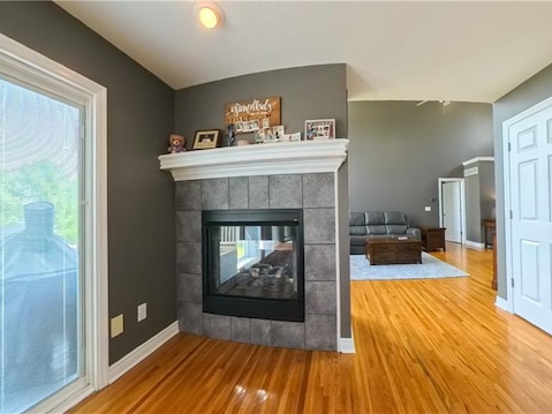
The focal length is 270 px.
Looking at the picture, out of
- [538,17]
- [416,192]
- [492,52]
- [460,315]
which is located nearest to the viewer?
[538,17]

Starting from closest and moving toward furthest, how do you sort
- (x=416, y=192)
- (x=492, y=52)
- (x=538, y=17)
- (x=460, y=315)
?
(x=538, y=17), (x=492, y=52), (x=460, y=315), (x=416, y=192)

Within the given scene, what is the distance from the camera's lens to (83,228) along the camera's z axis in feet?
6.10

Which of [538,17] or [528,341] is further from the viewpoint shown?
[528,341]

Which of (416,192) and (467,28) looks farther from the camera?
(416,192)

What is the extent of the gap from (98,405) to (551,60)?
3956mm

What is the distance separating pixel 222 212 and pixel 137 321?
100 centimetres

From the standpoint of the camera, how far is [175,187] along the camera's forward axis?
102 inches

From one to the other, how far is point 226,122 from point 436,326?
2.64 m

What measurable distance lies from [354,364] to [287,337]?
0.55 meters

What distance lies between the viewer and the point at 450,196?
7860mm

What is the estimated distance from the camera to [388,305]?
9.74ft

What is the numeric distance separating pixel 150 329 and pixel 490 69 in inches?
138

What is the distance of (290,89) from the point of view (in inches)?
88.9

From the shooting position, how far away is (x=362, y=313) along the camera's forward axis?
2785 millimetres

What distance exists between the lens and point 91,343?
186 centimetres

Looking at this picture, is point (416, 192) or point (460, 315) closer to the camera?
point (460, 315)

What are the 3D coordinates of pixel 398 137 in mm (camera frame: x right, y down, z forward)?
(3665, -2046, 7682)

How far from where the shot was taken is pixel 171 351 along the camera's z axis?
2.27 metres

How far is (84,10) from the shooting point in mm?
1708

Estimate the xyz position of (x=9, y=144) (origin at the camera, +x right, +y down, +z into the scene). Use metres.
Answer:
(-1.27, -0.30, 1.52)

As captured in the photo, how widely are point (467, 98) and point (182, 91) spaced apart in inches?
117

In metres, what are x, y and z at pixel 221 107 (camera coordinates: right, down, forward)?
(-0.45, -0.87, 2.49)
